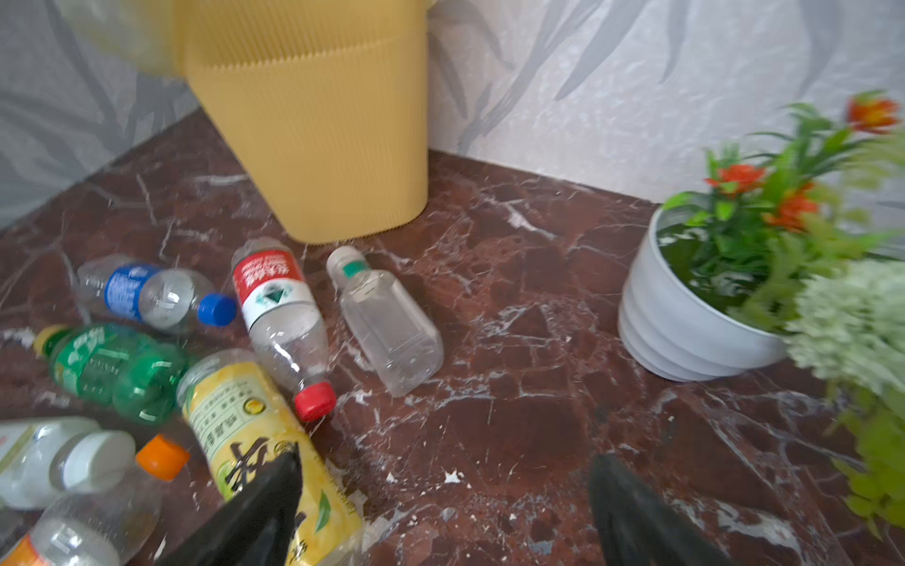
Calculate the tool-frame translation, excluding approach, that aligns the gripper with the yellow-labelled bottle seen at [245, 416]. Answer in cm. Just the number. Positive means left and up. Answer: (13.9, -9.6)
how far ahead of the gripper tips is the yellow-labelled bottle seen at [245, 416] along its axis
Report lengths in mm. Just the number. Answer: 106
